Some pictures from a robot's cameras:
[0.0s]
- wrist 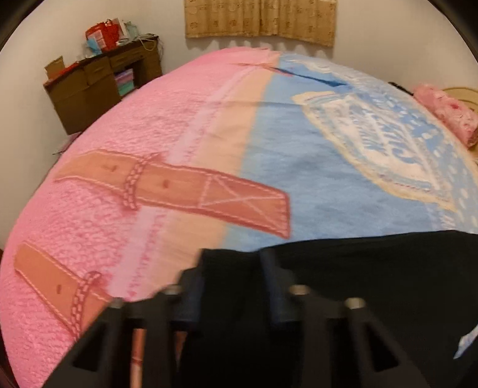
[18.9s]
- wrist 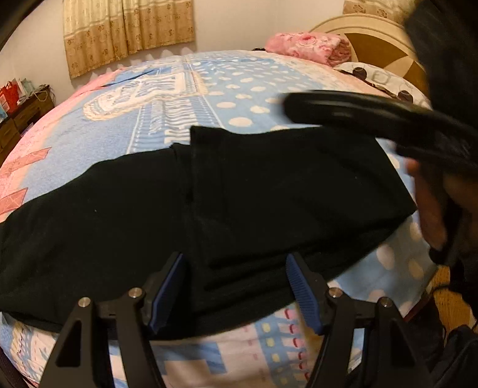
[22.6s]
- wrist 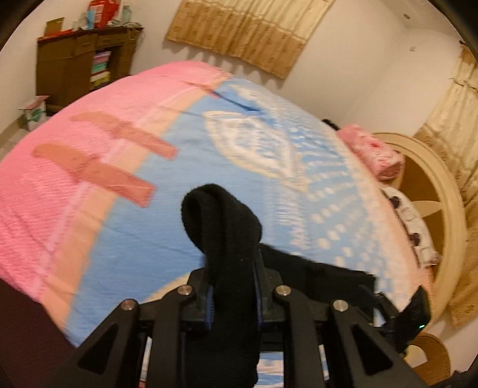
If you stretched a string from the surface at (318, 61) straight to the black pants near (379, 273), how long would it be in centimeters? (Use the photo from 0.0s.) 102.3 cm
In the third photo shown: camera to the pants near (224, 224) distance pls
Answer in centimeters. 11.5 cm
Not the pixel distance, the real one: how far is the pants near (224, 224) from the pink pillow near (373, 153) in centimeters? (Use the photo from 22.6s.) 145.1 cm
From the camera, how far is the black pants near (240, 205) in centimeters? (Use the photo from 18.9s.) 13.6 cm
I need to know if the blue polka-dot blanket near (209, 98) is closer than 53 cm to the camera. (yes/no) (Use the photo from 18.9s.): yes
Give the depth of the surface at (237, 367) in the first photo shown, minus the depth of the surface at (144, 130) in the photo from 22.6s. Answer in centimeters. -27.6 cm
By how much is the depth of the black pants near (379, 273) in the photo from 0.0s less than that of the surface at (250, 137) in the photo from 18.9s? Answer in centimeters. 5.9 cm
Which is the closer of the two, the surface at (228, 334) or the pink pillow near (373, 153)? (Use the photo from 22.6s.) the surface at (228, 334)
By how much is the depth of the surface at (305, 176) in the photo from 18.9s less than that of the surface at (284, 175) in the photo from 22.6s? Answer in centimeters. 33.4 cm
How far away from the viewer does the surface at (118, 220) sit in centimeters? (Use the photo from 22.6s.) 22.3 cm
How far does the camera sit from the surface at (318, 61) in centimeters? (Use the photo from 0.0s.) 73.3 cm
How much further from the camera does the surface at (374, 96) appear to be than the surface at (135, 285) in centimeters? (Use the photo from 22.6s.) 147.6 cm
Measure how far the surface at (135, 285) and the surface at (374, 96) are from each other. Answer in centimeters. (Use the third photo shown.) 271.0 cm
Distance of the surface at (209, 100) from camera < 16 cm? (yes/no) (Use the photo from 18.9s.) no
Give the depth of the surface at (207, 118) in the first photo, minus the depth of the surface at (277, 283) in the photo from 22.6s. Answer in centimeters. 12.0 cm
